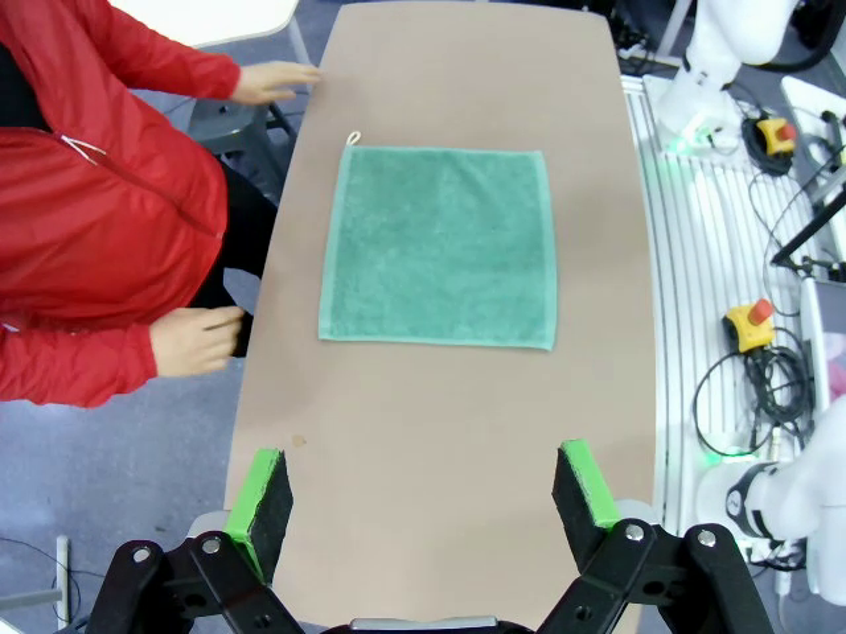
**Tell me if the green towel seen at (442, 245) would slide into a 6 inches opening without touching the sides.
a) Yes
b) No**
b

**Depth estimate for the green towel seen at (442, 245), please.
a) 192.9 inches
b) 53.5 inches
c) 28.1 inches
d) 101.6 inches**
c

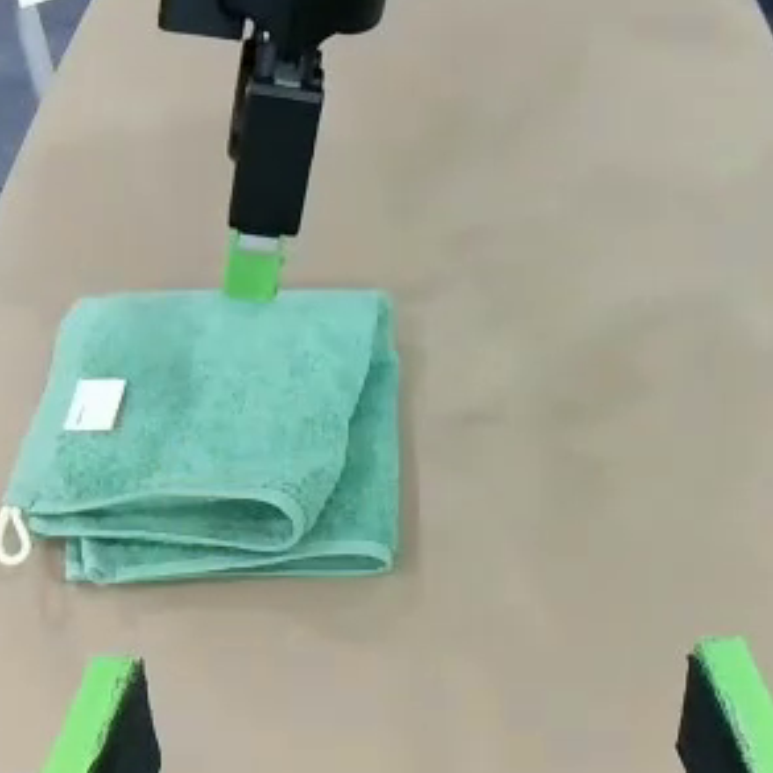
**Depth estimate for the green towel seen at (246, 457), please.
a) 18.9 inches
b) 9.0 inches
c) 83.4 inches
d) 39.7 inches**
a

